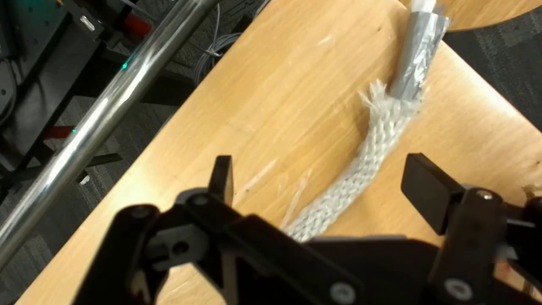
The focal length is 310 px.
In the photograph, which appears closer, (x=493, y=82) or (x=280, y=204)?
(x=280, y=204)

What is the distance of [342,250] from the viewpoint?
9.0 cm

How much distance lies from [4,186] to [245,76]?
1.176 ft

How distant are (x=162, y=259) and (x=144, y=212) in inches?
0.70

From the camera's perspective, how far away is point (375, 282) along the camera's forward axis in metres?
0.08

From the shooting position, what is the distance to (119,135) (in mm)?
1172

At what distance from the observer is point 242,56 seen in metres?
0.21

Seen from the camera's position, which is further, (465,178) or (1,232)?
(1,232)

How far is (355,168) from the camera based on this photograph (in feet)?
0.66

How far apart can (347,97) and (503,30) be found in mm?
1070

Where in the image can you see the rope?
(338, 191)

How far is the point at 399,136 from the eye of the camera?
0.645 ft

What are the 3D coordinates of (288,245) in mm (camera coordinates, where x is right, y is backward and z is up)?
(4, -84, -25)

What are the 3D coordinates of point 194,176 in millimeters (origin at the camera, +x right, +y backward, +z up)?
(-55, -219, -15)

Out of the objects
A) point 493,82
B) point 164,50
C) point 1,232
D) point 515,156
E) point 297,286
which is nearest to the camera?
point 297,286

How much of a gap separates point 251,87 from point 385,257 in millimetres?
148

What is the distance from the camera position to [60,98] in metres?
0.39

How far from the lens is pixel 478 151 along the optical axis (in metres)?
0.19
